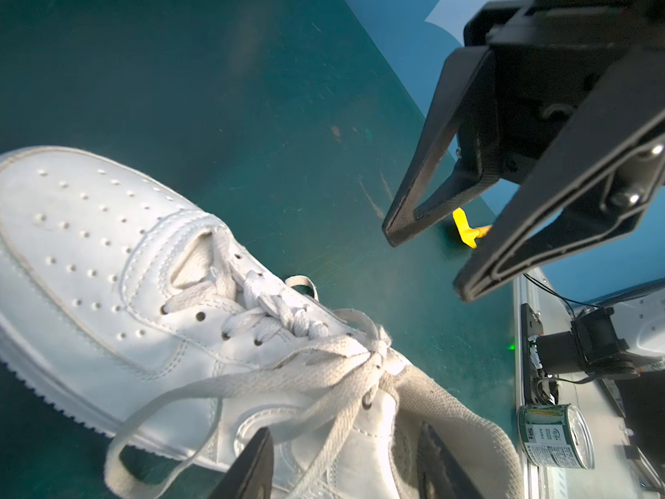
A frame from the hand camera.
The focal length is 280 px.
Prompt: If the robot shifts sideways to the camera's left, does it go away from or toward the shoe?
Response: Toward.

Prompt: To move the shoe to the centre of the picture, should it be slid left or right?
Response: Right.

